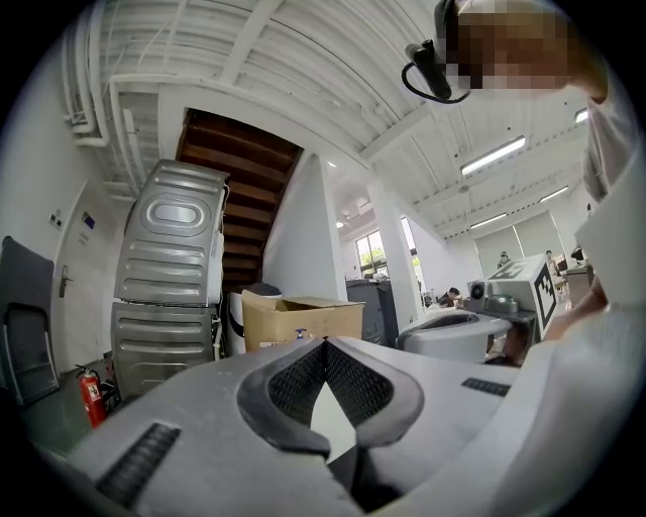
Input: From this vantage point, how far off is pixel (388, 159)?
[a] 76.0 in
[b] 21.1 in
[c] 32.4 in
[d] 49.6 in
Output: [a]
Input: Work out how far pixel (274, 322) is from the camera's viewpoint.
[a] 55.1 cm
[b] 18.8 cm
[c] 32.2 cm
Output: [a]
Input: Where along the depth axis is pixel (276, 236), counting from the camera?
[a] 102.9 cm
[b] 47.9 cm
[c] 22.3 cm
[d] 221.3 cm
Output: [d]
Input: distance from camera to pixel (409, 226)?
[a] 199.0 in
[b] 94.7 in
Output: [a]
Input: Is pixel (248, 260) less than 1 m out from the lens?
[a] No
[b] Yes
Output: [a]
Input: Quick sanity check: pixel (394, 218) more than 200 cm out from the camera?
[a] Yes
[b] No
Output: [b]
